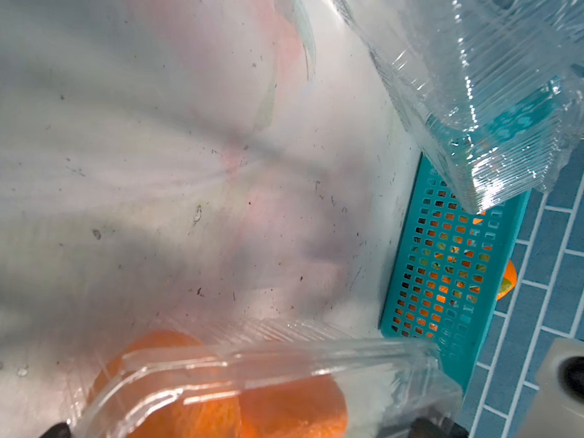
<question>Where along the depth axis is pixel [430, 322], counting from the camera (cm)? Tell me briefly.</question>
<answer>I'd estimate 41 cm.</answer>
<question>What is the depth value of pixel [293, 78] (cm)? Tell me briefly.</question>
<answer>Roughly 19 cm from the viewpoint.</answer>
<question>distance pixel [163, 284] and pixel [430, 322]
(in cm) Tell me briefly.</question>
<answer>Somewhere around 36 cm.</answer>
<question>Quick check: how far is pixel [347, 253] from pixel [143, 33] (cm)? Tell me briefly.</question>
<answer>Best guess: 24 cm.</answer>
